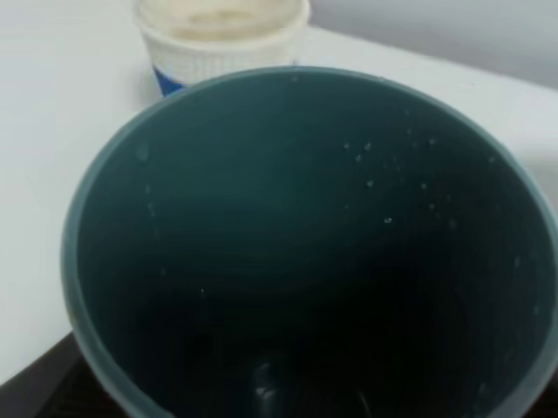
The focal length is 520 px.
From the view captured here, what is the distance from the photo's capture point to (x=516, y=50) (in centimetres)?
35.4

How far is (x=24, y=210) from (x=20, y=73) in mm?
120

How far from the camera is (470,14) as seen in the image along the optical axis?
35.2cm

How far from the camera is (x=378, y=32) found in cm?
38.7

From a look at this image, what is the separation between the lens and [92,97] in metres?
0.314

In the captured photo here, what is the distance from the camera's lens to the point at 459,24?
35.9cm

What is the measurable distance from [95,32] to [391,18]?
0.680 ft

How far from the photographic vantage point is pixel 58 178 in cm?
26.9

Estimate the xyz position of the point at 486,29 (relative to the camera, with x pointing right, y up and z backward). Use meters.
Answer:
(0.139, 0.122, -0.352)

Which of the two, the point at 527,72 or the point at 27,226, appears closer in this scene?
the point at 27,226

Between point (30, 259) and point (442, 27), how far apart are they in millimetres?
298

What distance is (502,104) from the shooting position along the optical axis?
0.318 meters

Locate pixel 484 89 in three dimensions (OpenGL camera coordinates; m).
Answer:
(0.128, 0.076, -0.328)

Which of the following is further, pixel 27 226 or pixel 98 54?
pixel 98 54

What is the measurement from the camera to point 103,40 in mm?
359

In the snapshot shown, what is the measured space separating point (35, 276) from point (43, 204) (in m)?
0.044

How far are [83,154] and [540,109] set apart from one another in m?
0.266

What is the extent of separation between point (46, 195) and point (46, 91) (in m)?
0.090

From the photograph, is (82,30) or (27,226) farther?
(82,30)

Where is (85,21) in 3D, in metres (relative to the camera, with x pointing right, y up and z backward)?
(-0.137, 0.136, -0.377)

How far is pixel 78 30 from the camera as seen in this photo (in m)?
0.368
